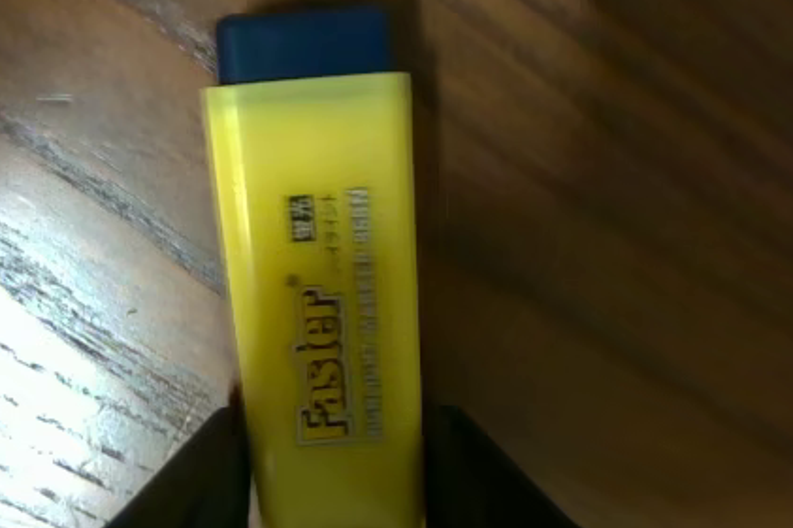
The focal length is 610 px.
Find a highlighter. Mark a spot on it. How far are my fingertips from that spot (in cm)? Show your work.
Where the fingertips would meet: at (330, 454), depth ≈ 9.5 cm
Highlighter: at (306, 108), depth ≈ 7.3 cm
Ahead = object depth - fingertip depth = 7.3 - 9.5 = -2.2 cm
Right of the fingertips ≈ -0.3 cm
Down from the fingertips ≈ -4.9 cm
Total distance = √(ahead² + right² + down²) = √((-2.2)² + (-0.3)² + (-4.9)²) = 5.4 cm
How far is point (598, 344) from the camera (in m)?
0.097
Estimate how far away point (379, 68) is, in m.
0.075
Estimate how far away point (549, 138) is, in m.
0.089
